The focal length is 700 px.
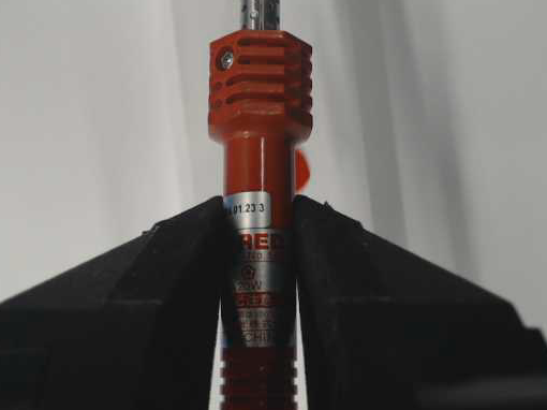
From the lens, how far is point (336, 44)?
0.222 meters

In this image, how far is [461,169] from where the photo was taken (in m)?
0.227

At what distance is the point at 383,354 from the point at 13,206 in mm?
189

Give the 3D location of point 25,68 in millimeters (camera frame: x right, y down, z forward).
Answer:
(-83, -46, 232)

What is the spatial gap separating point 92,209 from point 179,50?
0.060 meters

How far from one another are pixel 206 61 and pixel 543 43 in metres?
0.109

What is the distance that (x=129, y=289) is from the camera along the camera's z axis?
0.291ft

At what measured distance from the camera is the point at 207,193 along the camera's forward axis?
230 millimetres

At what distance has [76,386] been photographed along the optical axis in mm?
69

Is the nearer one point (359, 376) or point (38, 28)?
point (359, 376)

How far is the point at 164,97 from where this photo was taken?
0.230 meters

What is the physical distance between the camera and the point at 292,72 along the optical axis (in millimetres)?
154

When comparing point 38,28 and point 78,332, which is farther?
point 38,28

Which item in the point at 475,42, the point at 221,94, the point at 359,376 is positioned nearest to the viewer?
the point at 359,376

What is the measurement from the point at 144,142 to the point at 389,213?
8.4 cm

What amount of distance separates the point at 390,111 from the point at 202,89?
62mm

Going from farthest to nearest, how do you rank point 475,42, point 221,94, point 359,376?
point 475,42, point 221,94, point 359,376

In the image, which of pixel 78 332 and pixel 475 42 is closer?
pixel 78 332

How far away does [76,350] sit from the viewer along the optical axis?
0.242ft

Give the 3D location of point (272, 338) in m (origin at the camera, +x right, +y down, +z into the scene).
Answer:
(0.000, 0.027, 0.144)

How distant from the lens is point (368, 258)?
0.102m

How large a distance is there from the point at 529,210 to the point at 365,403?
17.3 cm

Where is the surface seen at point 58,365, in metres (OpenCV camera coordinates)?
(-0.022, 0.017, 0.072)
